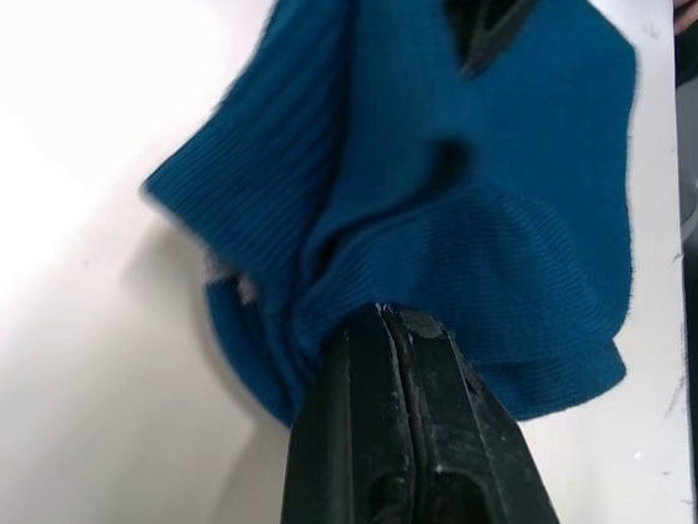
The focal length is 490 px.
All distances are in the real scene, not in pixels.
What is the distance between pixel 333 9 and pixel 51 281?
0.280 ft

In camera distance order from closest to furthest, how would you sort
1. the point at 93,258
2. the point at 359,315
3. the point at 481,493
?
1. the point at 481,493
2. the point at 359,315
3. the point at 93,258

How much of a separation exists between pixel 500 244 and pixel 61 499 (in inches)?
3.89

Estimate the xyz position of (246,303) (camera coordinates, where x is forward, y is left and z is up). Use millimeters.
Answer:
(94, 20, -8)

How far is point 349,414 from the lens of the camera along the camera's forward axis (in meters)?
0.062

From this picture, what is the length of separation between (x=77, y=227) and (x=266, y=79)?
0.068 m

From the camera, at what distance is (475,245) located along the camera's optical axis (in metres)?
0.097

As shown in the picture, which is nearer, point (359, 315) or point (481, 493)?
point (481, 493)

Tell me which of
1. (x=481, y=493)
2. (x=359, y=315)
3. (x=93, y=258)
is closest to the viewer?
(x=481, y=493)

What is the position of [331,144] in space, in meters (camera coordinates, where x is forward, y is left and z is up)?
(0.081, 0.003, 0.019)

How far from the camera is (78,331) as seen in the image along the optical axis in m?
0.105

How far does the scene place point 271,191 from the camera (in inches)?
3.16

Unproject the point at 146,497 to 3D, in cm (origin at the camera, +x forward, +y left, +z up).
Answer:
(9.3, 4.0, -4.6)

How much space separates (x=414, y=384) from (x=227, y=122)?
0.050 m

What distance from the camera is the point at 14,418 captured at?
9.5 cm

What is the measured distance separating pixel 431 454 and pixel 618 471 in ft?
0.311

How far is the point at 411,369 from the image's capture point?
0.223ft

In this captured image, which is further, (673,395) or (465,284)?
(673,395)

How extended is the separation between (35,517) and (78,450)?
13mm

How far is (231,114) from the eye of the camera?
0.257 ft

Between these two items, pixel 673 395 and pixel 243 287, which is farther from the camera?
pixel 673 395

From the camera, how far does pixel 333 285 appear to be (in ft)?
0.274

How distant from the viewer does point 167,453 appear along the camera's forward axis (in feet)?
0.317
